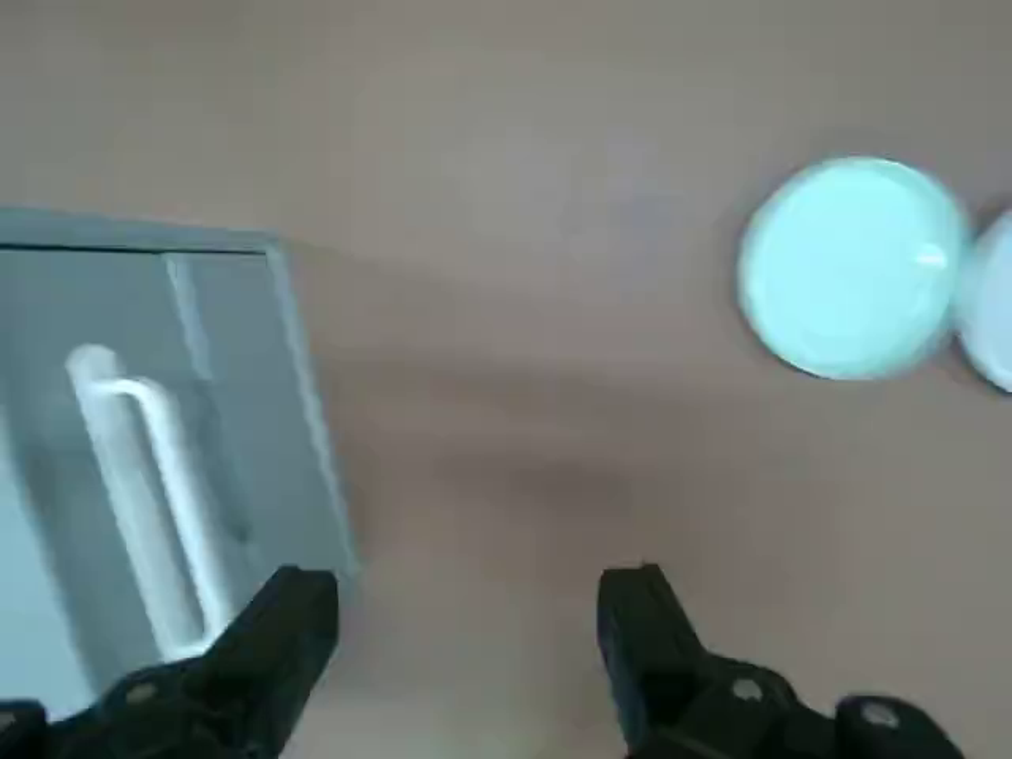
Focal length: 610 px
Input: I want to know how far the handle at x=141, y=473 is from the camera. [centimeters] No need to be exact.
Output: 35 centimeters
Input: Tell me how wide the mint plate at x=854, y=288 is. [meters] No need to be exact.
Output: 0.19 meters
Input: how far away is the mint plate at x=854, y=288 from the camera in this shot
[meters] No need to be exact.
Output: 0.54 meters
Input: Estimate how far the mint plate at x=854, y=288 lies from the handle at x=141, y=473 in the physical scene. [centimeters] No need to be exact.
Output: 57 centimeters
